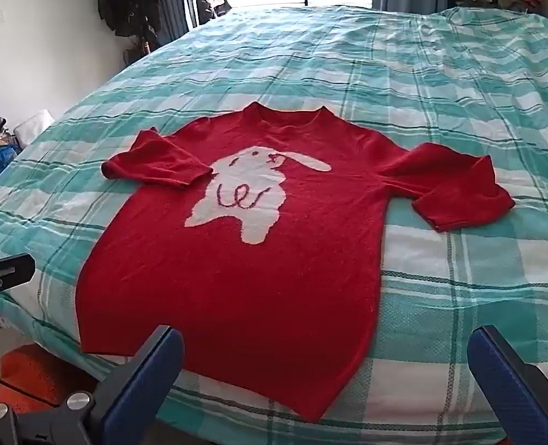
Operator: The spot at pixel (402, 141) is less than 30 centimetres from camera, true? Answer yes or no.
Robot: No
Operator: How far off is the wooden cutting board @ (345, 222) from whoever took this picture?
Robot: I can't see the wooden cutting board here.
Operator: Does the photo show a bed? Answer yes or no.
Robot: Yes
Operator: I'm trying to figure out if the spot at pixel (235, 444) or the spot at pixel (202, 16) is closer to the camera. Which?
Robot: The spot at pixel (235, 444)
